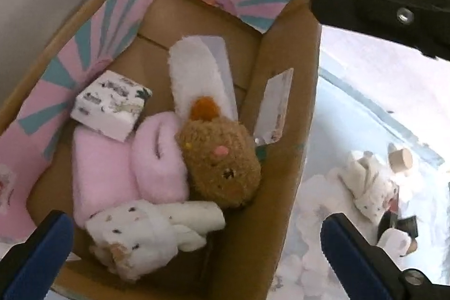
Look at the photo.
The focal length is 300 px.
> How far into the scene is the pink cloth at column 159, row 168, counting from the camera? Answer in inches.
It's about 8.2 in away.
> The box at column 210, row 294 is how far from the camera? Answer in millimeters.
208 mm.
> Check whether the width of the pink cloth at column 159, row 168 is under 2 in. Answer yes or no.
Yes
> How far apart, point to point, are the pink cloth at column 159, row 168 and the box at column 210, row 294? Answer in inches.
4.2 in or so.
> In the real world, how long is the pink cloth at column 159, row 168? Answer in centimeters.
Approximately 6.7 cm.
